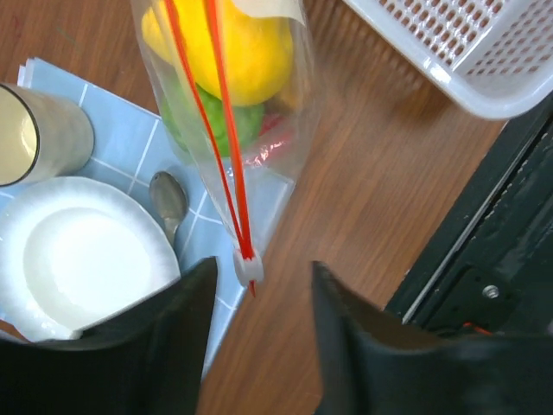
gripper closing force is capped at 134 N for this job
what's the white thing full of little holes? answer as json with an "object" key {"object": "basket"}
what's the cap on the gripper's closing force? it's capped at 134 N.
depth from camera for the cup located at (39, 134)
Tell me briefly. Close to 276 millimeters.
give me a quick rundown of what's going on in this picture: a dark two-fingered gripper is over a brown surface, near a clear bag with red strips that holds yellow and green items. on the left there's a white dish, a cup and a spoon on a blue mat with white lines. a white basket with holes sits at the top right.
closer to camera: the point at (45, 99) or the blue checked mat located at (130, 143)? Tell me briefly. Going with the point at (45, 99).
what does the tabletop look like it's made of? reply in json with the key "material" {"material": "wood"}
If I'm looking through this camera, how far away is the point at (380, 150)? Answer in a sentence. I'd say 347 millimeters.
